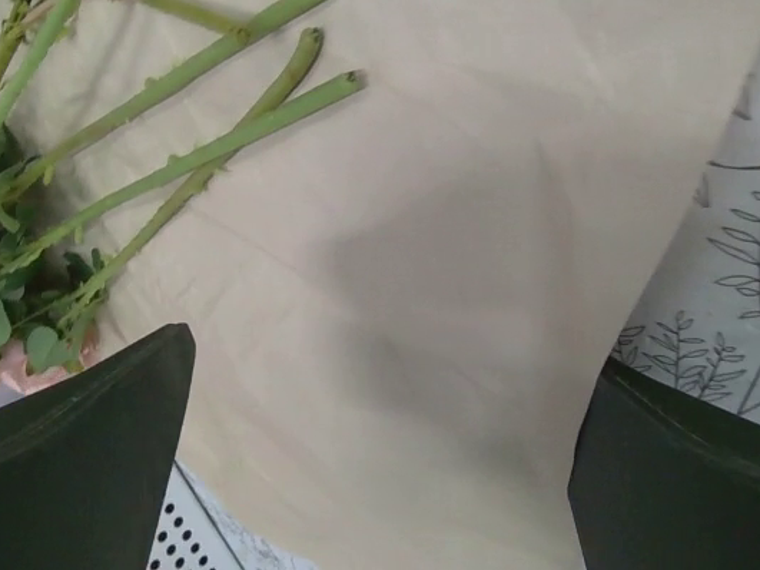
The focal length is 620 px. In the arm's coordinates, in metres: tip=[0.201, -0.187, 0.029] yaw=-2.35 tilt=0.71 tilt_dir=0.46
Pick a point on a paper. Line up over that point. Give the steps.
Paper: pixel (404, 269)
Spot straight below the gripper: (424, 290)
Offset right in the image ~ -0.007 m
Offset up in the image ~ 0.003 m
Image right, in the arm's axes = (cos(yaw), sin(yaw)) = (cos(-2.35), sin(-2.35)) = (-0.703, -0.711)
Image up, in the arm's axes = (-sin(yaw), cos(yaw)) = (0.711, -0.703)
Move = offset right * image right + offset up * image up = -0.007 * (-0.703, -0.711) + 0.003 * (0.711, -0.703) = (0.007, 0.003) m
Target = tip + move = (0.201, -0.187) + (0.007, 0.003) = (0.208, -0.184) m
Distance to move = sqrt(0.007**2 + 0.003**2) = 0.008 m
Already lined up (within 0.02 m)? 0.008 < 0.02, so yes
